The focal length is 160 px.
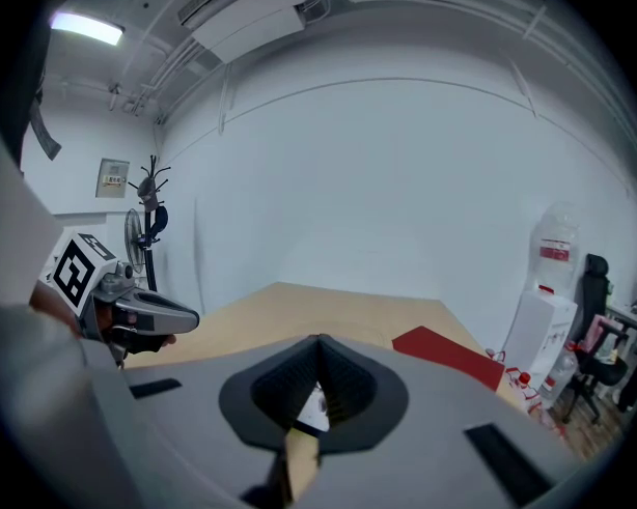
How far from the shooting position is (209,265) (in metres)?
1.284

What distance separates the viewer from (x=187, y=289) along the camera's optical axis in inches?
58.38

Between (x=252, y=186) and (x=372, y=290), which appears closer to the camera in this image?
(x=372, y=290)

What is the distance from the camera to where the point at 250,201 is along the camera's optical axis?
105.6 centimetres

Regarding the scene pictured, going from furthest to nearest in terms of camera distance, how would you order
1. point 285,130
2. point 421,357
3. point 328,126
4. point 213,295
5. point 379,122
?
1. point 213,295
2. point 285,130
3. point 328,126
4. point 379,122
5. point 421,357

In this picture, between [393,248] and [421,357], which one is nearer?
[421,357]

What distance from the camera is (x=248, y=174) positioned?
41.15 inches

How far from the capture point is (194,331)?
1.375ft

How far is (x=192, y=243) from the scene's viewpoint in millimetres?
1347

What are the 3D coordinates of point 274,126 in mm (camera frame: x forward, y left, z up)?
(939, 319, 932)

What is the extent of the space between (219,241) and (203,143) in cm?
108.5

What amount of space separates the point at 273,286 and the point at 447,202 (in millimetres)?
1098

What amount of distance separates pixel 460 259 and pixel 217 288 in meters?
1.819

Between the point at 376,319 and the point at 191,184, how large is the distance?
78.35 inches

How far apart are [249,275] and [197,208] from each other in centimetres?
90.7

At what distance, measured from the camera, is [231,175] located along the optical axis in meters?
1.101

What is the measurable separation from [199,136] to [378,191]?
6.308 ft

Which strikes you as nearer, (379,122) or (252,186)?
(379,122)

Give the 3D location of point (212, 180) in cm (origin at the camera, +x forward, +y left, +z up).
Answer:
(118.5, 95.9, 67.3)

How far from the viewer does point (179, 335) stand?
1.242 ft

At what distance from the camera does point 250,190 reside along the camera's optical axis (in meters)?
1.049

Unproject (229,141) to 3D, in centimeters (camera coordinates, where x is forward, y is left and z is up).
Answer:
(108.8, 76.9, 99.1)

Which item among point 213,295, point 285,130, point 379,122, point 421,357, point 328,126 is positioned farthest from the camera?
point 213,295
